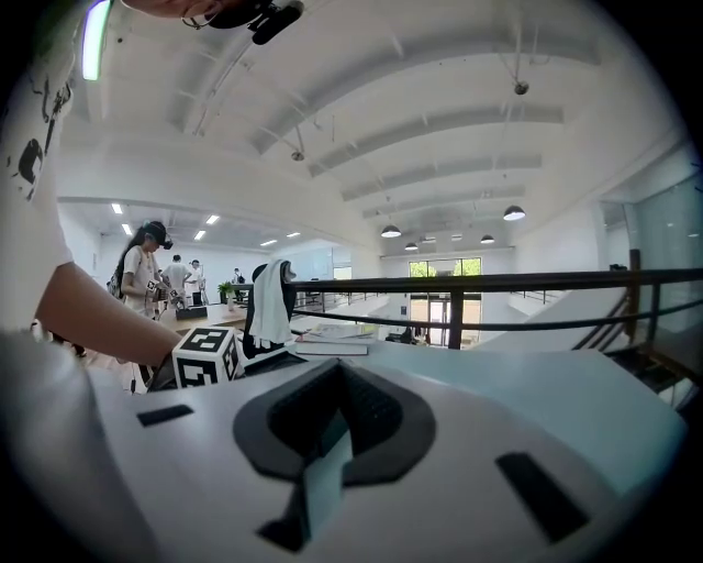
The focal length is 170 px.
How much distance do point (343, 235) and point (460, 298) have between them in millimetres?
4908

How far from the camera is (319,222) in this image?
450.8 centimetres

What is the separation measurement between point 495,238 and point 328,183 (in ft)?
20.09

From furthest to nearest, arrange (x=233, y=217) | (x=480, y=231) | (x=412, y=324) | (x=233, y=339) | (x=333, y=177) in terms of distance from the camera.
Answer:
(x=480, y=231)
(x=333, y=177)
(x=233, y=217)
(x=412, y=324)
(x=233, y=339)

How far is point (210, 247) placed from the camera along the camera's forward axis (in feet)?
16.28

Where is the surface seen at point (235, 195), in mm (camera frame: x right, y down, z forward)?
(-2169, -1672, 2701)

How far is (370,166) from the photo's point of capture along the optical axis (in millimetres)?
3659

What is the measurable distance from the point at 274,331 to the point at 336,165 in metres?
3.85

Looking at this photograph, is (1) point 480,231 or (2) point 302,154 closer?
(2) point 302,154

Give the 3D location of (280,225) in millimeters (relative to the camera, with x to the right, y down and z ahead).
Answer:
(-1553, -1288, 3689)

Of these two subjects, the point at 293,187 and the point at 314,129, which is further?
the point at 293,187

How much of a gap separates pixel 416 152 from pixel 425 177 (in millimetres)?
834

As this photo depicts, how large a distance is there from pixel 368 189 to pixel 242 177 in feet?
11.02

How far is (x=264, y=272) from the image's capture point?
1043mm

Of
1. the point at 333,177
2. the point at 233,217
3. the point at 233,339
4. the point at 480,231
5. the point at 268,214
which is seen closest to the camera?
the point at 233,339

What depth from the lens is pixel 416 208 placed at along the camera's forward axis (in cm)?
495.4

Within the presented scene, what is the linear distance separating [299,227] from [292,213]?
37.4 centimetres

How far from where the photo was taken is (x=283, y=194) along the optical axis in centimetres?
355.1

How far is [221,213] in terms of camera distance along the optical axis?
8.389ft

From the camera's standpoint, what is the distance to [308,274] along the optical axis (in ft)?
20.86

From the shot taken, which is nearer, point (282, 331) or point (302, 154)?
point (282, 331)

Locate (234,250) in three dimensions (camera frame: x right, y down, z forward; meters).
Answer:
(-4.271, -1.153, 5.619)

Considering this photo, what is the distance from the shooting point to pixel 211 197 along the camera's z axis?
2346 millimetres
